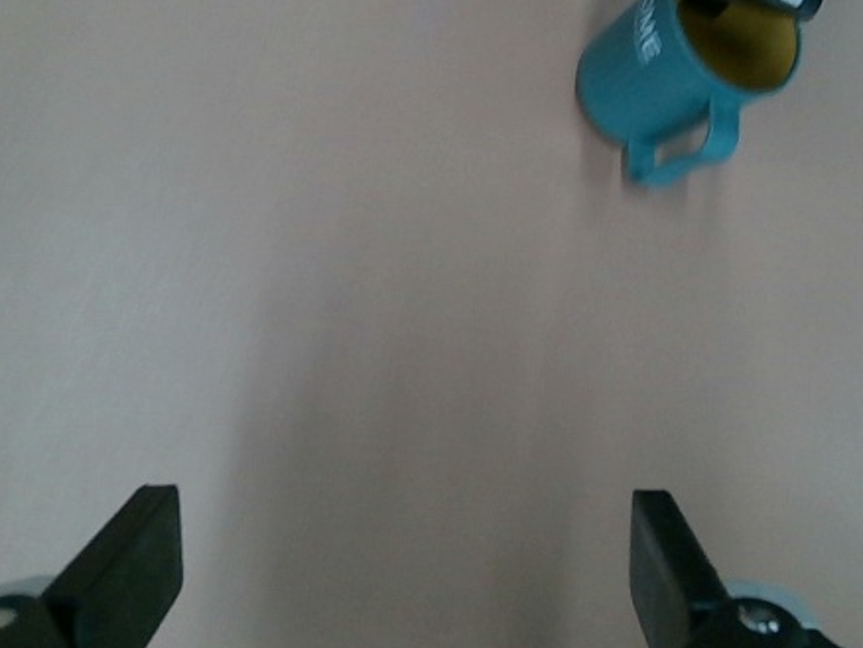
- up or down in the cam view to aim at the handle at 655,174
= up
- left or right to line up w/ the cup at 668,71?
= right
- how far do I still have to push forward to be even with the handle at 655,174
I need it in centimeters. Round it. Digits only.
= 25
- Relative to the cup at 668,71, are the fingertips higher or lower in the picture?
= lower
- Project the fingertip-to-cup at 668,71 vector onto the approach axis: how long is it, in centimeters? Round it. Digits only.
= 21
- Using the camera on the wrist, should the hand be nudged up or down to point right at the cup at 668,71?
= up
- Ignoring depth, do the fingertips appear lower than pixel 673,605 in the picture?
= no
